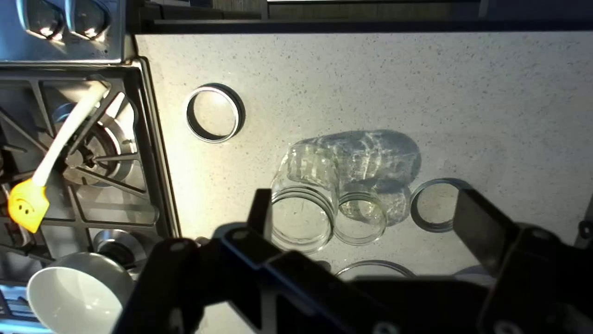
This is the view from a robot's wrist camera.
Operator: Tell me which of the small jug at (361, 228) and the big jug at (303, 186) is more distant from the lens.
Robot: the small jug
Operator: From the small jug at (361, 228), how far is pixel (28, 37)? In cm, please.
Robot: approximately 57.4 cm
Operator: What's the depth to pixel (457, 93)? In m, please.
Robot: approximately 0.466 m
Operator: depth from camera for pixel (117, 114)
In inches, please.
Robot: approximately 22.4 in
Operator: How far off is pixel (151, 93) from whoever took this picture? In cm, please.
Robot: approximately 51.3 cm
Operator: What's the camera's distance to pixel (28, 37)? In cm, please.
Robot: approximately 48.7 cm
